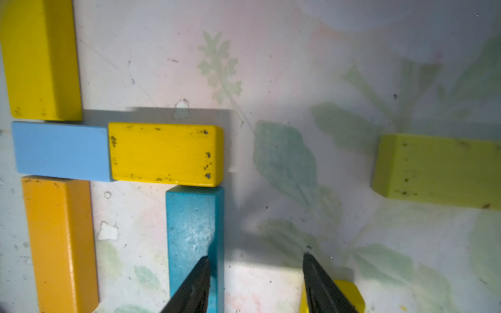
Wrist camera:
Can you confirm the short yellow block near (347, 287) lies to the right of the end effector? yes
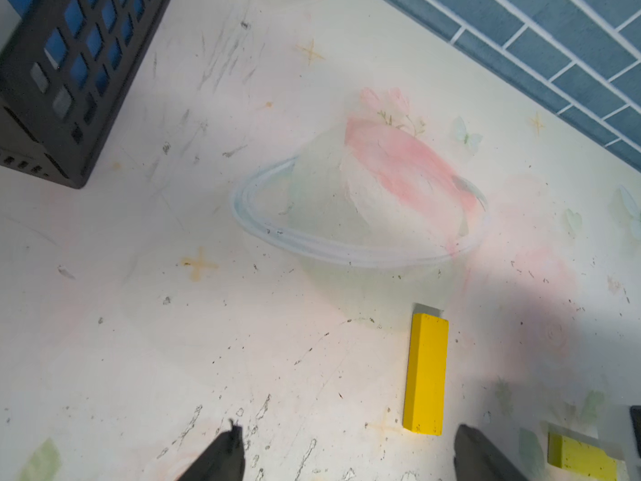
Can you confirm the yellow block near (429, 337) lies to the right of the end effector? yes
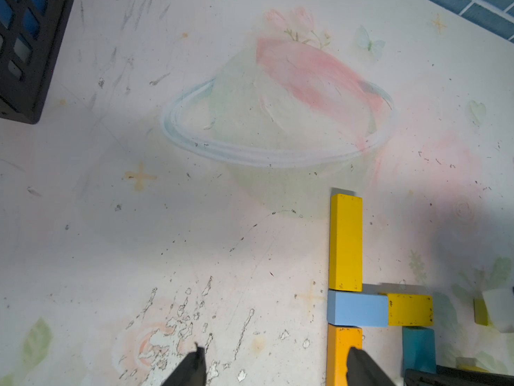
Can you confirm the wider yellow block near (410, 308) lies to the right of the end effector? yes
